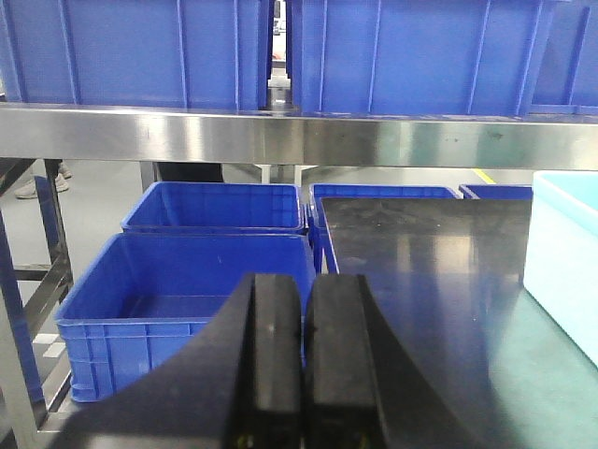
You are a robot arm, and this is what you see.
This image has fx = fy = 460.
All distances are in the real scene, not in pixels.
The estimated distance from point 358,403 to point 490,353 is 0.300 metres.
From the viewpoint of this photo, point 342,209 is 0.571 metres away.
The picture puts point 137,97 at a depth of 0.588 metres.
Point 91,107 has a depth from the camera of 0.568 metres.
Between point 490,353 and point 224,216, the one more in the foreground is point 490,353.
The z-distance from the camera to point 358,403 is 0.074 metres.
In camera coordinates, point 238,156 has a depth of 0.571 metres.
